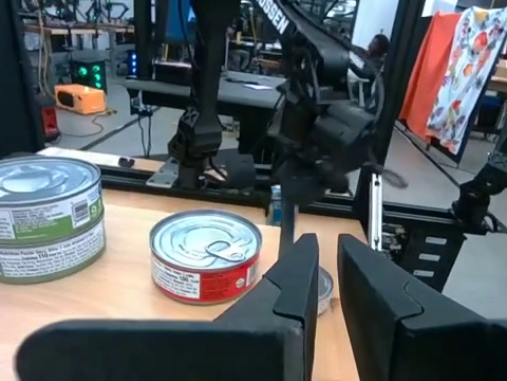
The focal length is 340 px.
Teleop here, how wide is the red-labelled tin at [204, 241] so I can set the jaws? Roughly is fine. I'd estimate 8 centimeters.
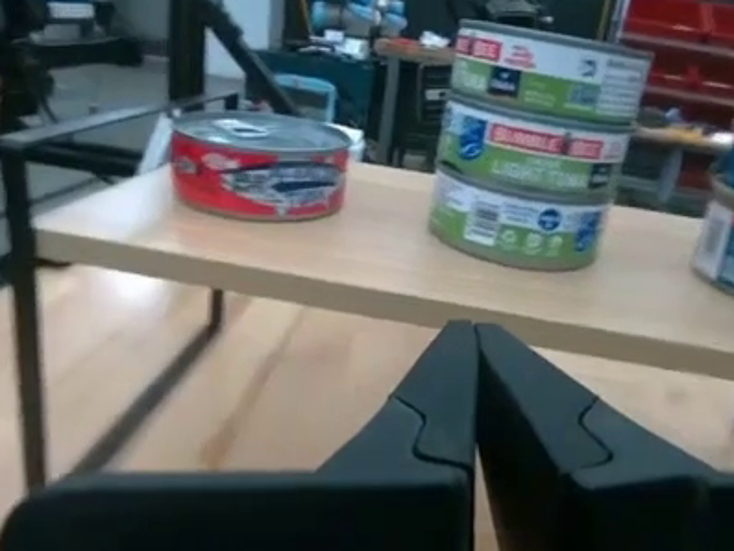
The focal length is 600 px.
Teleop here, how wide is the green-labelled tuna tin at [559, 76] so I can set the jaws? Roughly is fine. I'd estimate 3 centimeters.
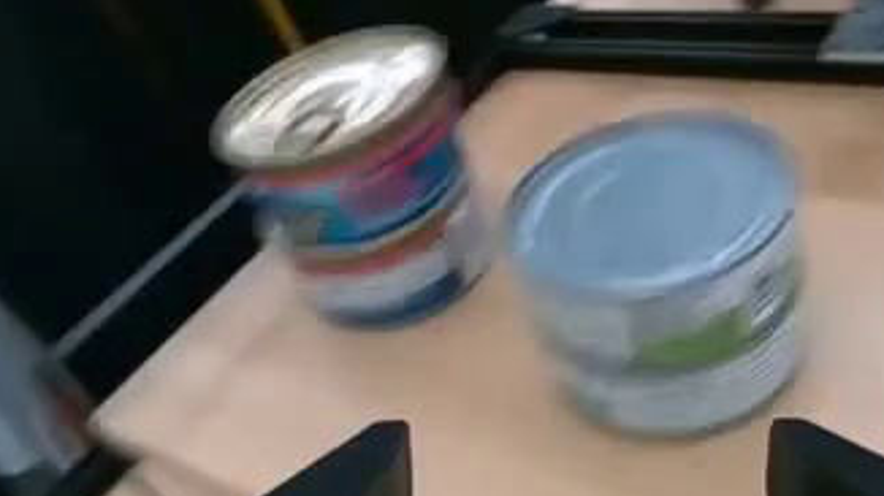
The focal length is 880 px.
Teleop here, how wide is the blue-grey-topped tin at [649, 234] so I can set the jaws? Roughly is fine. I'd estimate 8 centimeters.
